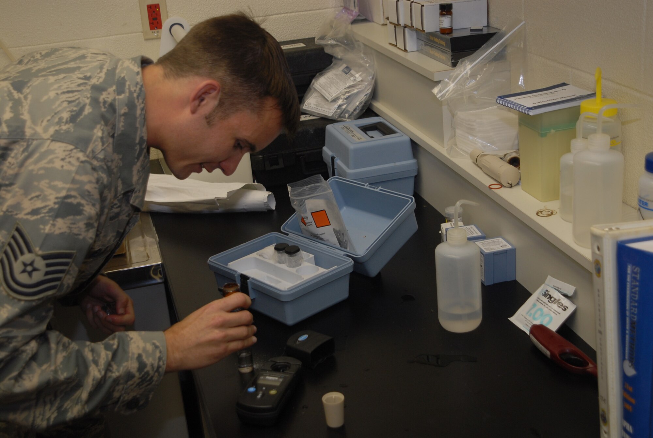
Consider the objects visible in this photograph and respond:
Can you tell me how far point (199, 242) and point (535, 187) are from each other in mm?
921

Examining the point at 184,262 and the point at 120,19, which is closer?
the point at 184,262

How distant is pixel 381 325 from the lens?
4.12 ft

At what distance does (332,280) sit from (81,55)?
2.18 feet

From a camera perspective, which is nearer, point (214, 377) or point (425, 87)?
point (214, 377)

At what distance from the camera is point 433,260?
1.50 metres

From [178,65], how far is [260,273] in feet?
1.69

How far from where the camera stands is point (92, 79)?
3.16 feet

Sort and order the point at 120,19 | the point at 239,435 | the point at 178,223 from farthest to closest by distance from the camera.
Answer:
1. the point at 120,19
2. the point at 178,223
3. the point at 239,435

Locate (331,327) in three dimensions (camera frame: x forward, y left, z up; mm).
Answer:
(1266, -10, -232)

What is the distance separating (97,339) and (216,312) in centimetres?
73

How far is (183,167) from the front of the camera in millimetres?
1160

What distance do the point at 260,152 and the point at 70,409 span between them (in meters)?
1.21

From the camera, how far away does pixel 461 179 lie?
1.61 m

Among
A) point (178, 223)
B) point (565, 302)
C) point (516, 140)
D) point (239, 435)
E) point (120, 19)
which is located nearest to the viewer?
point (239, 435)

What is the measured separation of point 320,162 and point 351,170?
344 millimetres

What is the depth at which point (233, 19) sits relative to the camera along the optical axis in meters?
1.15

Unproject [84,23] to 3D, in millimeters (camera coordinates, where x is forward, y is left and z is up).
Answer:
(2281, 934, 754)

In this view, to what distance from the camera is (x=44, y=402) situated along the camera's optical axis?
92cm

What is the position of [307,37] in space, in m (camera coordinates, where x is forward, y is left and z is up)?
(2.55, 0.08, 0.78)

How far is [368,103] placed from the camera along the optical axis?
2.21 m

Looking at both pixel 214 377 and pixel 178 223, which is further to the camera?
pixel 178 223

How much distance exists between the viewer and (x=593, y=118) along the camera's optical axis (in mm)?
1106
